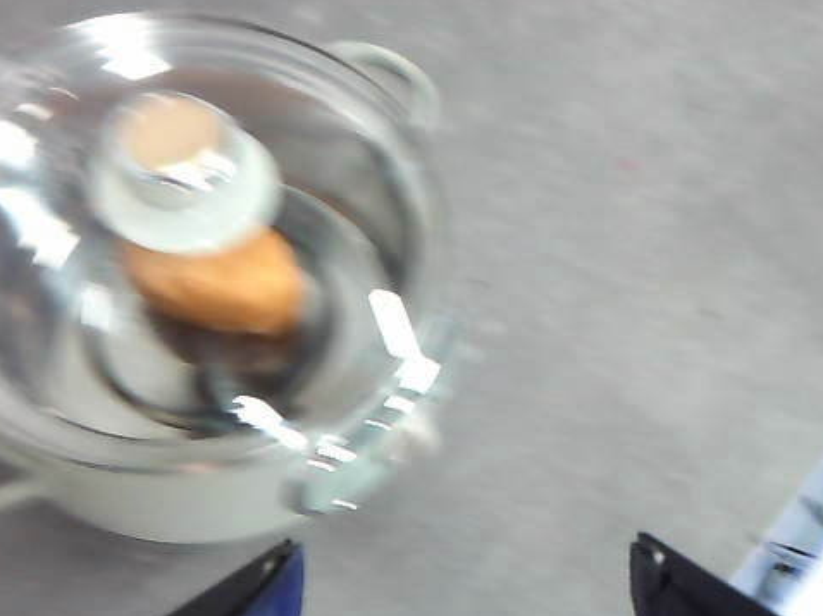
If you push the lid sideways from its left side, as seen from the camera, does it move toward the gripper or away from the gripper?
toward the gripper
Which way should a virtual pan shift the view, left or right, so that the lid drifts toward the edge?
right
